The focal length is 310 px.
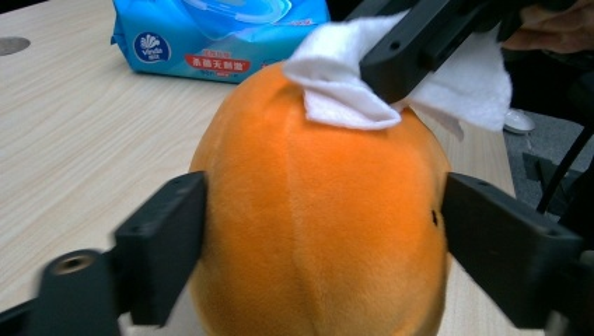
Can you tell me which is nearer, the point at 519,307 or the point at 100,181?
the point at 519,307

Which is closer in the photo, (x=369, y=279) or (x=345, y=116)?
(x=369, y=279)

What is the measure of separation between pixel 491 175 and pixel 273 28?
223 mm

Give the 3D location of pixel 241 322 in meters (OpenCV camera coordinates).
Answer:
(-0.014, 0.038, 0.075)

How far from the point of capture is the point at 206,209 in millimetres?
85

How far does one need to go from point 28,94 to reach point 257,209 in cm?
30.9

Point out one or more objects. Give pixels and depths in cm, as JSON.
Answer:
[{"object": "wipe", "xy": [343, 98], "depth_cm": 9.2}, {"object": "plush", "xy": [315, 224], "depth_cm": 7.1}]

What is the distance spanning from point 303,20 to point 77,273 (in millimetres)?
289

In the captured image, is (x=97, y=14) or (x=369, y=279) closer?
(x=369, y=279)

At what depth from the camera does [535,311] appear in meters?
0.065

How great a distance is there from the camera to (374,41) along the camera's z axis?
91 millimetres

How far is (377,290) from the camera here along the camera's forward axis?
0.226ft

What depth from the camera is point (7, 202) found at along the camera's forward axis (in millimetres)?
189

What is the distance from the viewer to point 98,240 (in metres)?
0.176

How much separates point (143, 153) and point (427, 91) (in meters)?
0.202

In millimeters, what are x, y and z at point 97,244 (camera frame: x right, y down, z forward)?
(-115, 44, 174)

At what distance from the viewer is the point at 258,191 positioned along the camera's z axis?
0.075 m

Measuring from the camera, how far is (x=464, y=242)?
0.273 ft
